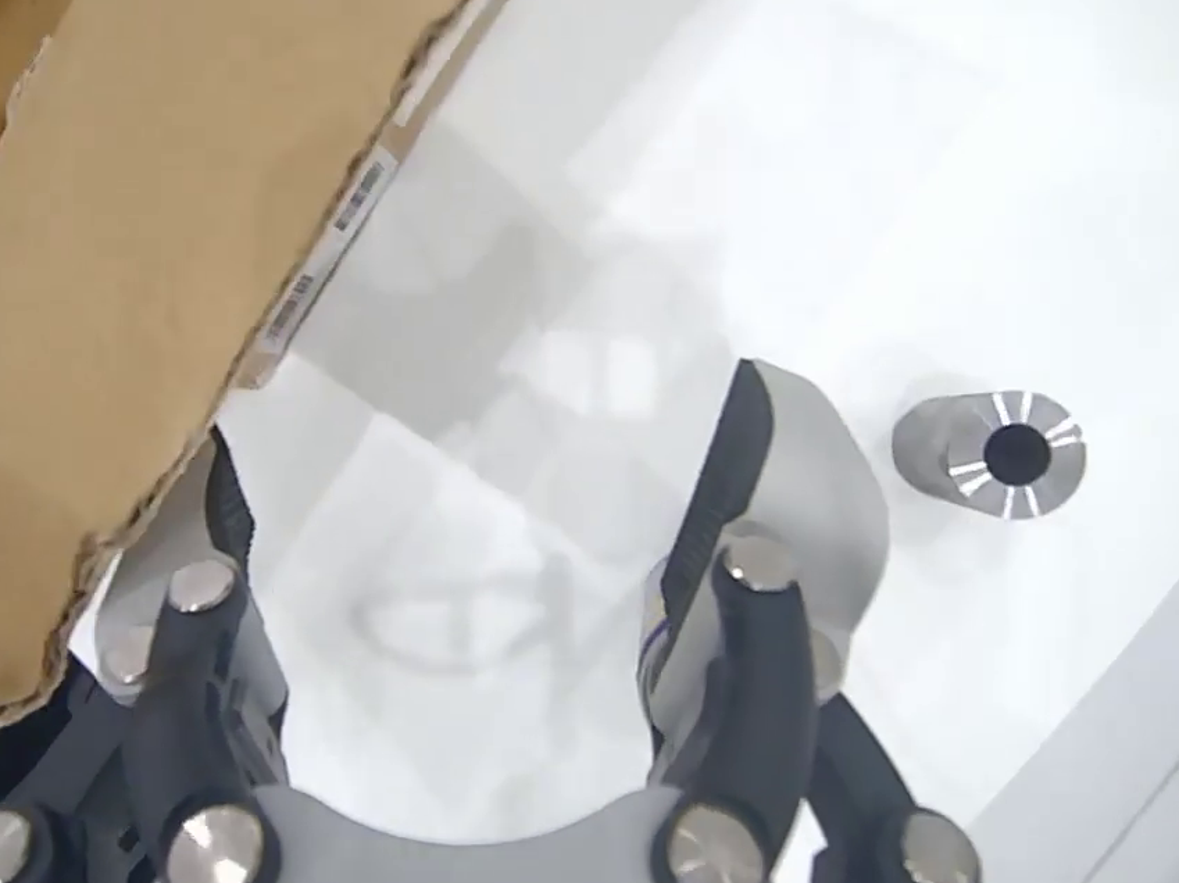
Measured along its longest side, the hollow grey metal cylinder located at 1007,454 is about 5.7 centimetres.
